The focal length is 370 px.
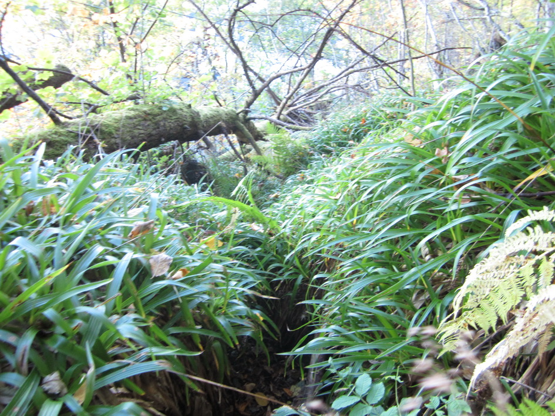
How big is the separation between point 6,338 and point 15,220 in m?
0.64

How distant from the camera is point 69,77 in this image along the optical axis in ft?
15.0

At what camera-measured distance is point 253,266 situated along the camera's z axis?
7.41ft

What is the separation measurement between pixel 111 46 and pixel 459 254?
674 cm

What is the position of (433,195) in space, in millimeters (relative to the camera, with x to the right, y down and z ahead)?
(684, -54, 1602)

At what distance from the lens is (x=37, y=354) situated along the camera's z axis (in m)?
1.02

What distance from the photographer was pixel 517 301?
778 mm

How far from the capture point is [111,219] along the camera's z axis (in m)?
1.49

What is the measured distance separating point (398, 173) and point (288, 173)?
9.66ft

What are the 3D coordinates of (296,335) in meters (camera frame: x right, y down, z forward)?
(0.11, 0.74, 2.12)

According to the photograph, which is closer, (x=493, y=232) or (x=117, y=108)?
(x=493, y=232)

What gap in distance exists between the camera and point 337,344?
58.1 inches

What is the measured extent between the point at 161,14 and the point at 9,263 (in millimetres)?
4686

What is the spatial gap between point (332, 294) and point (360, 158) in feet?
3.02

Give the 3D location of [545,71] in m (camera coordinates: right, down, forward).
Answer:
(1.23, -0.62, 1.67)

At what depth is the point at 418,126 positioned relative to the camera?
2.12 meters

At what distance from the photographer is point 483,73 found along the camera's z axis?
2.03m

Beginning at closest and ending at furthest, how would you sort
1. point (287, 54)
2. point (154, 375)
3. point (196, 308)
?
point (154, 375), point (196, 308), point (287, 54)

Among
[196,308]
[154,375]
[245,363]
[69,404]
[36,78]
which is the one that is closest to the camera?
[69,404]

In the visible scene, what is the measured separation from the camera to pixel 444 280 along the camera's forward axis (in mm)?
1462

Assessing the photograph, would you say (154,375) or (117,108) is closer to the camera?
(154,375)

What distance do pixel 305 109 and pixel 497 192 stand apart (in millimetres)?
5759

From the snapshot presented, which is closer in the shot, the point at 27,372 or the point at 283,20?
the point at 27,372
